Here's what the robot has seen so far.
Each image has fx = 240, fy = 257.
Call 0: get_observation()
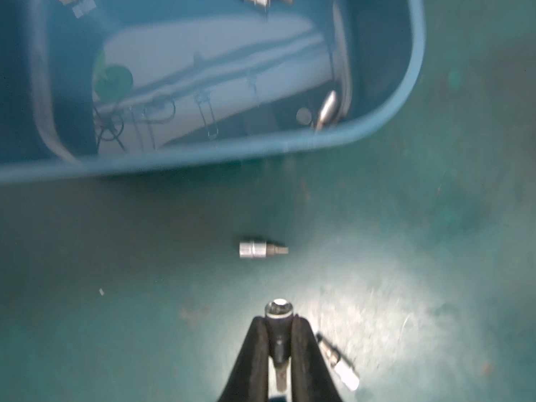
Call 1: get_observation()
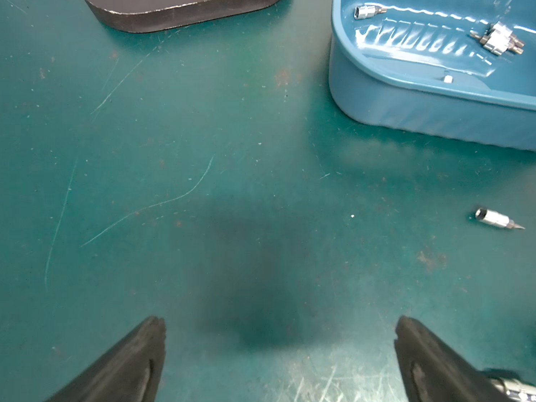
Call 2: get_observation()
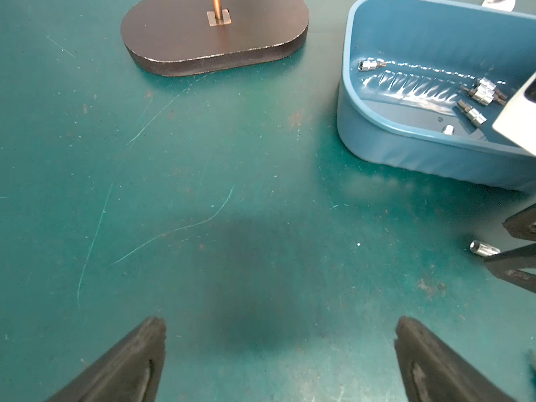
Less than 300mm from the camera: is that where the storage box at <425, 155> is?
Yes

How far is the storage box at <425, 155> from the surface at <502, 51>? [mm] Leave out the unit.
157

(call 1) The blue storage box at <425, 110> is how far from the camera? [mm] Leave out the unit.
161

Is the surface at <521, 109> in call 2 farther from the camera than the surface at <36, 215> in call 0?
No

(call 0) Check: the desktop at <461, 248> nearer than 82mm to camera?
No

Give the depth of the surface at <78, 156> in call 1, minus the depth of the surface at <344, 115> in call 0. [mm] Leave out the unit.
32

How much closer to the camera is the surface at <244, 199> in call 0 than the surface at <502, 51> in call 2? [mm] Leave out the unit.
54

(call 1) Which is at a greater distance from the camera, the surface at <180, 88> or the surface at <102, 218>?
surface at <180, 88>

